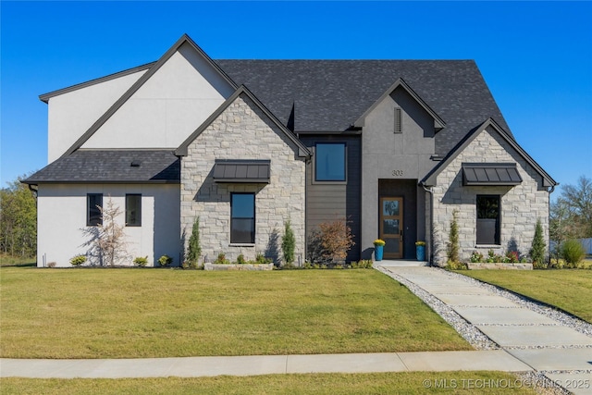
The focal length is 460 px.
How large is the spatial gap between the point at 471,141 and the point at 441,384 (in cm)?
1439

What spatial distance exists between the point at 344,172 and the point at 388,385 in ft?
45.9

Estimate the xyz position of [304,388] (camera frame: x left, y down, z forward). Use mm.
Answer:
(-113, 2473, 5938)

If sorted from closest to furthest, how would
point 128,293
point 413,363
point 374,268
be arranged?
1. point 413,363
2. point 128,293
3. point 374,268

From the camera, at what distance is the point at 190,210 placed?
18.2 m

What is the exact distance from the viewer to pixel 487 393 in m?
5.75

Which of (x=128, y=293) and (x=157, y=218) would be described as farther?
(x=157, y=218)

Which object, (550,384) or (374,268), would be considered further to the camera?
(374,268)

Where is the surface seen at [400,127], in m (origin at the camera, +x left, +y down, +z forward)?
(-4.45, -2.98, 19.48)

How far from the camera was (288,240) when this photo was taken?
701 inches

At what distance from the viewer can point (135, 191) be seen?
19.5 meters

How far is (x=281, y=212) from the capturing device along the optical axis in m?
18.2

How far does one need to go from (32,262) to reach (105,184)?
8774 mm

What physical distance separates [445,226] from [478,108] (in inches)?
273

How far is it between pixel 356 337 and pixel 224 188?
36.2 ft

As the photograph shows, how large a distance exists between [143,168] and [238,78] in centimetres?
704

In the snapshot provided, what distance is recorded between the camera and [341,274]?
1596cm

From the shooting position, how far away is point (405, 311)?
1002 cm

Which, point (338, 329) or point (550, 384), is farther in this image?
point (338, 329)

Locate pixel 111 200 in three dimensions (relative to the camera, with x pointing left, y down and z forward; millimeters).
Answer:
(7790, 117, 19406)

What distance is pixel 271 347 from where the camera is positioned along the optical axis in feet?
25.6

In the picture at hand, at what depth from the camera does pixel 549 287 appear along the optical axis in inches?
519

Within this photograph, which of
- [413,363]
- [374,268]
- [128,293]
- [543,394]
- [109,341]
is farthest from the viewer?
[374,268]
